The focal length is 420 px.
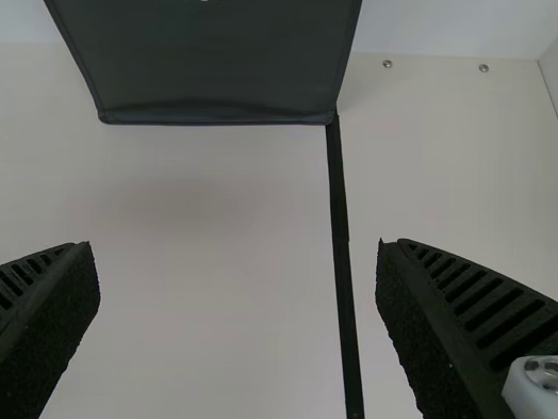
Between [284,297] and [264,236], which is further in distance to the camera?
[264,236]

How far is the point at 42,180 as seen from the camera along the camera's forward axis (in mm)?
482

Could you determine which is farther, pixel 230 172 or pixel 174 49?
pixel 230 172

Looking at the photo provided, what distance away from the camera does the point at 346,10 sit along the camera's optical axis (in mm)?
397

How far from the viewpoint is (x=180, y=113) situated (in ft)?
1.694

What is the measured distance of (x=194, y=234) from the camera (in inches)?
18.27

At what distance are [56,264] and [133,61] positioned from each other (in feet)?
1.290

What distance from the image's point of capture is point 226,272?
1.464ft

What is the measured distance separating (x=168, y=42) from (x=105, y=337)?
0.980 feet

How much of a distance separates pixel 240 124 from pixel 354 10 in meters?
0.197

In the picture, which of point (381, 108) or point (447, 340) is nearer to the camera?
point (447, 340)

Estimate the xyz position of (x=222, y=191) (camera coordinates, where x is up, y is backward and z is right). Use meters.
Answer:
(0.021, -0.491, -0.067)

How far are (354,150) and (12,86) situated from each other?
45.4cm

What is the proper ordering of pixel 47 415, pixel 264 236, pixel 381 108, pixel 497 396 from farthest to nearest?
1. pixel 381 108
2. pixel 264 236
3. pixel 47 415
4. pixel 497 396

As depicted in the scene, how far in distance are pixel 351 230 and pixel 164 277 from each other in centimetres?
21.4

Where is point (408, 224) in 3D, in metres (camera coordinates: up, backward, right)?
(-0.018, -0.488, 0.150)

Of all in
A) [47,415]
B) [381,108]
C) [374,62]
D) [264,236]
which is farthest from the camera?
[374,62]

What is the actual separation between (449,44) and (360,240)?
1.092 feet

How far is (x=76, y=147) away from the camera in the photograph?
1.659ft

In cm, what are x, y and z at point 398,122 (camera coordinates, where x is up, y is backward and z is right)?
(11.4, -55.7, 15.7)

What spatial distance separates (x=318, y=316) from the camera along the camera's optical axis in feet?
1.416

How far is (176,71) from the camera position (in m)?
0.450

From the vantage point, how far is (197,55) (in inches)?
16.91
